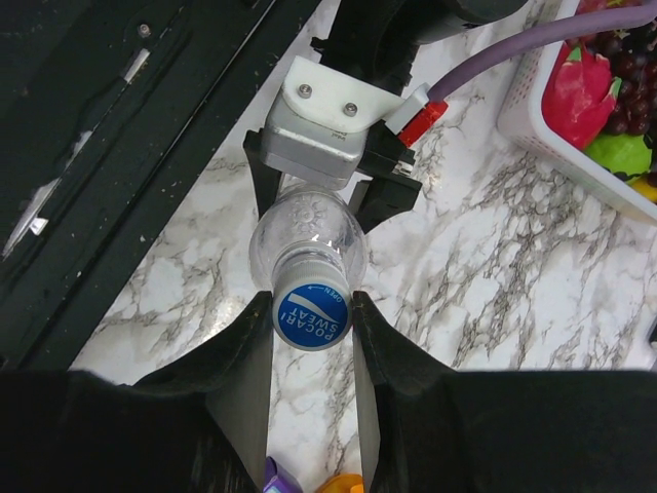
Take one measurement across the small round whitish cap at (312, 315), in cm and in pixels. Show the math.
Actual size: about 3.1 cm
Edge pixels: (312, 260), (312, 350)
Apparent size = 350 - 260 = 90 px
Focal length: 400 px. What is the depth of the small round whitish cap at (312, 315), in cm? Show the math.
Distance from the camera = focal length * actual size / apparent size = 400 * 3.1 / 90 = 13.8 cm
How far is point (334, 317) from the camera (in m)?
0.135
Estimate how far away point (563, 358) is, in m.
0.564
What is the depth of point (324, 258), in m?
0.149
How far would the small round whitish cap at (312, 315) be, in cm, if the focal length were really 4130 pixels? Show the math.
Distance from the camera = focal length * actual size / apparent size = 4130 * 3.1 / 90 = 142.3 cm
